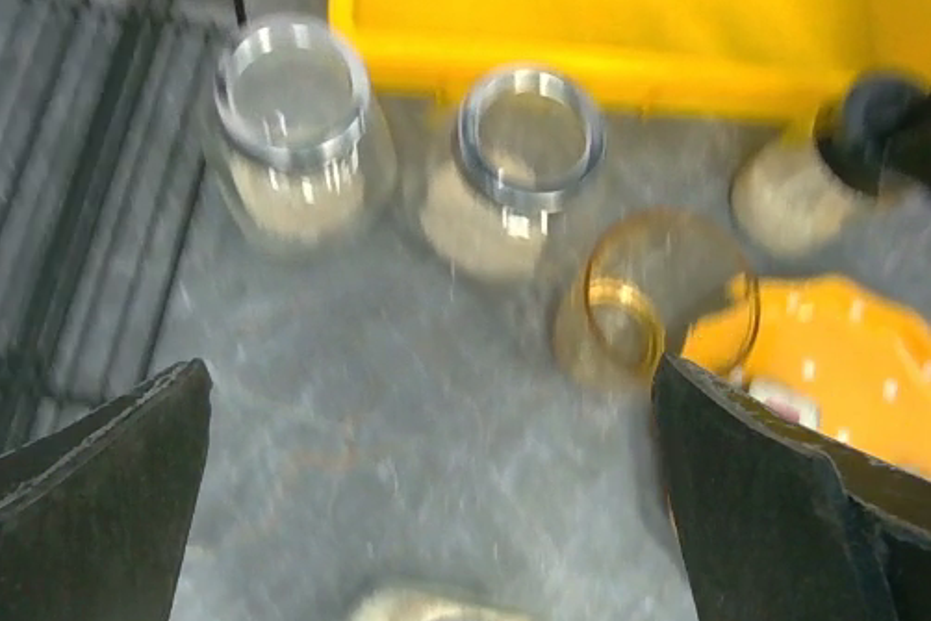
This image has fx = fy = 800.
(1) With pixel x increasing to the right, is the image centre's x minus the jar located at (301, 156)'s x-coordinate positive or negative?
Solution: positive
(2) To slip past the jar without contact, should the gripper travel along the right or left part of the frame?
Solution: right
